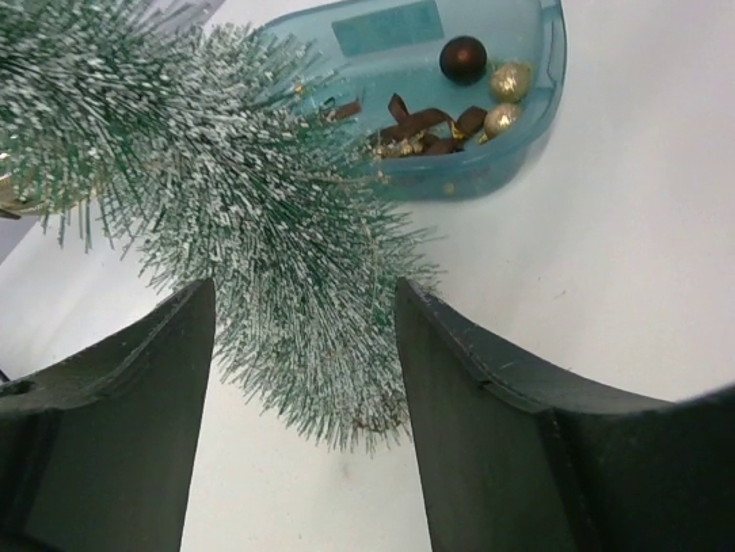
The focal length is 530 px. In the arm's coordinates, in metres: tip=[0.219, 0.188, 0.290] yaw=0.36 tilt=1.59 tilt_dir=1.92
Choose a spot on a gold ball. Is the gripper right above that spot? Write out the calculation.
Gold ball: pixel (498, 114)
Where the gripper would land: (485, 504)
Error right in the image ≈ 0.085 m
Error up in the image ≈ 0.302 m
Image right, in the arm's axes = (cos(yaw), sin(yaw)) = (cos(0.36), sin(0.36)) = (0.936, 0.352)
Image up, in the arm's axes = (-sin(yaw), cos(yaw)) = (-0.352, 0.936)
Move = error right · image right + error up · image up = 0.085 · (0.936, 0.352) + 0.302 · (-0.352, 0.936) = (-0.027, 0.313) m
Target = tip + move = (0.219, 0.188) + (-0.027, 0.313) = (0.192, 0.501) m
Length of the move = √((-0.027)² + 0.313²) = 0.314 m
Lined up (within 0.02 m)? 0.314 ≥ 0.02, so no
